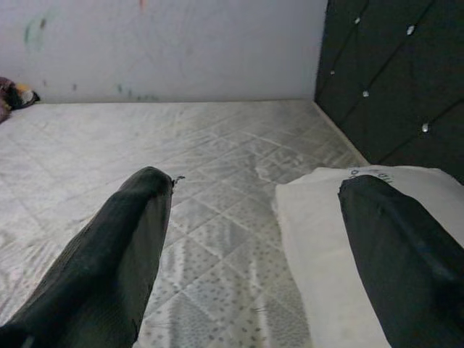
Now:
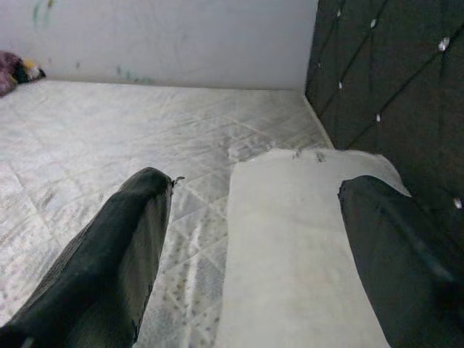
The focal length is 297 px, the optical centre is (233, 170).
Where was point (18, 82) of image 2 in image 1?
[12, 108]
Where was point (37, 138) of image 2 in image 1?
[46, 171]
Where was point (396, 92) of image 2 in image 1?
[452, 101]
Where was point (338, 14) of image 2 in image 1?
[357, 21]
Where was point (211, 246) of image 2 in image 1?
[273, 282]
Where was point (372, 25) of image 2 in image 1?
[408, 32]
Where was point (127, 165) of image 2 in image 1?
hidden
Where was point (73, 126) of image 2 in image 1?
[83, 154]
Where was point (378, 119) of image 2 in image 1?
[425, 130]
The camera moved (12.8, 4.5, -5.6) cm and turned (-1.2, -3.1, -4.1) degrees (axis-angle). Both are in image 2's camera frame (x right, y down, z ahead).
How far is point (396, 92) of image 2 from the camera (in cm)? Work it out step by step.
In image 1: (452, 101)
Lens distortion: small
With the camera's turn undone = (452, 101) rotated by (1.2, 3.1, 4.1) degrees = (484, 108)
Shift in x = 484 - 396 = 88 px
Pixels from centre = 484 - 233 = 251 px
Depth = (focal length · move right - pixels from centre · move ahead) / shift = (297 · 12.8 - 251 · (-5.6)) / 88 = (3801.6 - (-1405.6)) / 88 = 5207.2 / 88 = 59.2 cm
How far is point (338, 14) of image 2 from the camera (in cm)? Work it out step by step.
In image 1: (357, 21)
Lens distortion: small
With the camera's turn undone = (357, 21) rotated by (1.2, 3.1, 4.1) degrees = (389, 19)
Shift in x = 389 - 338 = 51 px
Pixels from centre = 389 - 233 = 156 px
Depth = (focal length · move right - pixels from centre · move ahead) / shift = (297 · 12.8 - 156 · (-5.6)) / 51 = (3801.6 - (-873.6)) / 51 = 4675.2 / 51 = 91.7 cm
